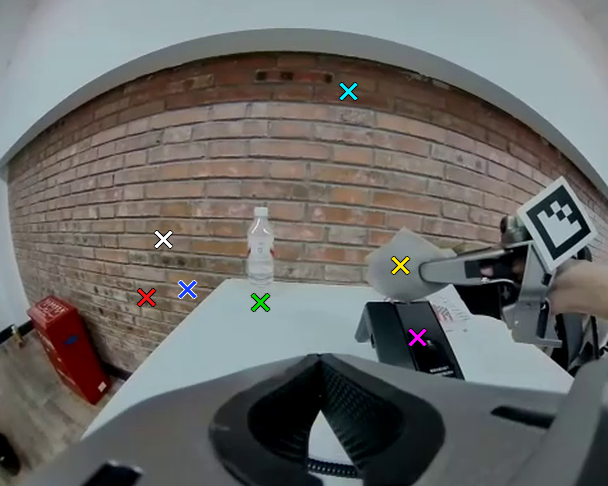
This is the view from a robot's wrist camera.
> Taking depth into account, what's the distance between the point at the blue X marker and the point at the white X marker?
192 mm
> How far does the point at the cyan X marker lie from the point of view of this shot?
487 mm
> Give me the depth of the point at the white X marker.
588 mm
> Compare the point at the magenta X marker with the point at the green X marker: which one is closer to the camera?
the point at the magenta X marker
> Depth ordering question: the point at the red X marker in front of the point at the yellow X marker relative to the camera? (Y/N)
N
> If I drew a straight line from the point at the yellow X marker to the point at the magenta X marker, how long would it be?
109 mm
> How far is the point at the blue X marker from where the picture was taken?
618 mm
